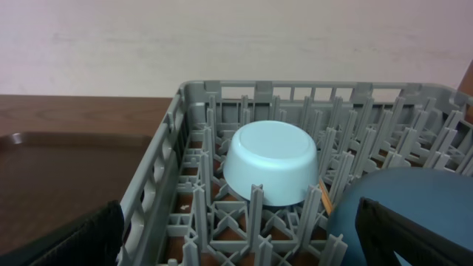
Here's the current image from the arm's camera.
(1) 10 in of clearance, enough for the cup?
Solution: Yes.
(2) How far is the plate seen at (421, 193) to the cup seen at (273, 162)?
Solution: Straight line: 5 in.
